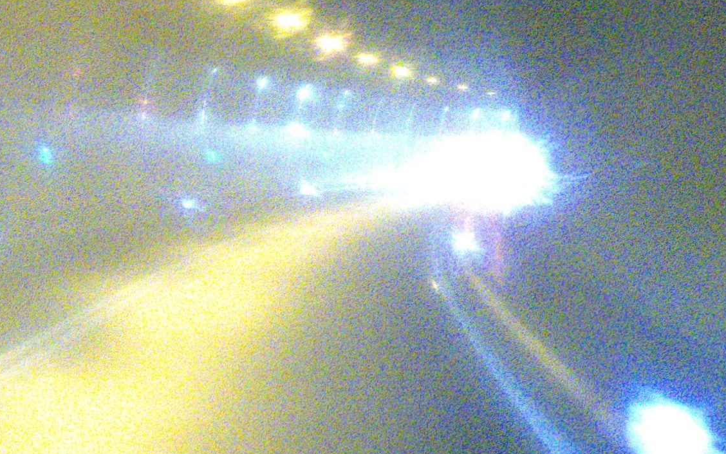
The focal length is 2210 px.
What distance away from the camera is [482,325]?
2056 cm

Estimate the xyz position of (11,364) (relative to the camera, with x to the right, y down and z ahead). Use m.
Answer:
(-2.49, 0.97, 15.60)

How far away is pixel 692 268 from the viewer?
17981 millimetres

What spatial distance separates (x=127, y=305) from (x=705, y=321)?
23.5 ft

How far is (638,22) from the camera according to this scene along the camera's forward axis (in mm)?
22388

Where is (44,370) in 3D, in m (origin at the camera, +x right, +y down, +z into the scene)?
(-2.24, 1.00, 15.45)

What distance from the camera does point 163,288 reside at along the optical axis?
24.4 m

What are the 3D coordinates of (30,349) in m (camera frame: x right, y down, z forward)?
(-2.53, 0.92, 16.73)

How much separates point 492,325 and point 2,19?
2269cm

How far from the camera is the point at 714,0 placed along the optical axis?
17.6m

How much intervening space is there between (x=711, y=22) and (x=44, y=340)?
590 centimetres

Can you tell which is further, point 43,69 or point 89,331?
point 43,69

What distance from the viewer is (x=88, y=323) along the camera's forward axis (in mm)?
19408

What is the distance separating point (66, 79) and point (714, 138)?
105 feet

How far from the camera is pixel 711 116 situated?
59.4 feet

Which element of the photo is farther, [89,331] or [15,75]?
[15,75]

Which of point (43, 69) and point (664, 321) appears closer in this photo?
point (664, 321)

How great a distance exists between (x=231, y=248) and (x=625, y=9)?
13.1 metres

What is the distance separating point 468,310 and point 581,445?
10335 mm

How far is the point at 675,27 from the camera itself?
19.8m

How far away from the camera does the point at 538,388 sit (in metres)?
14.9
